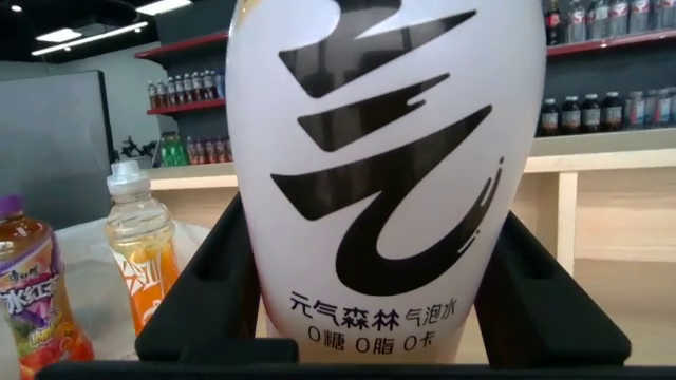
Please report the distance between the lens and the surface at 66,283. 43.7 centimetres
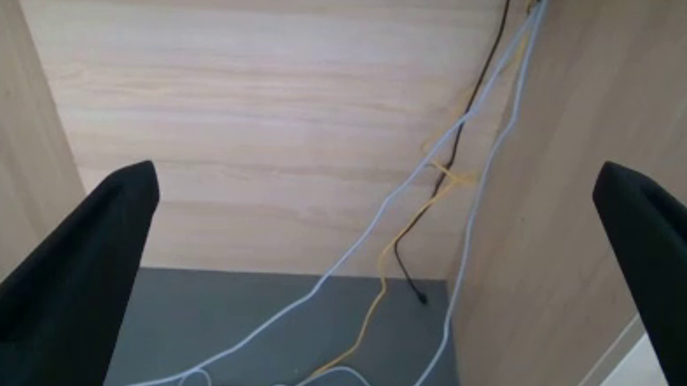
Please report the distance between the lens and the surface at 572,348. 70.6 centimetres
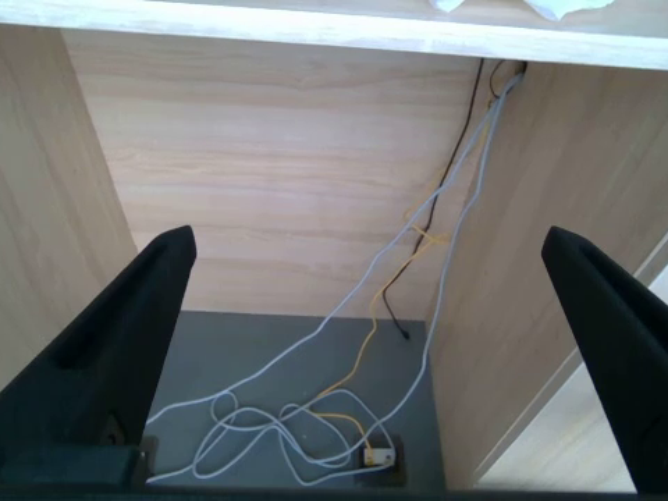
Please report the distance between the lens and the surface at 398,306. 126.7 centimetres
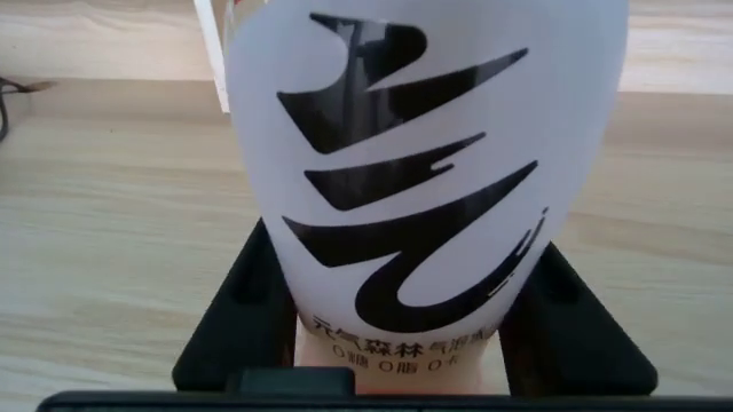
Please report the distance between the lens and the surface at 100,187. 31.2 centimetres
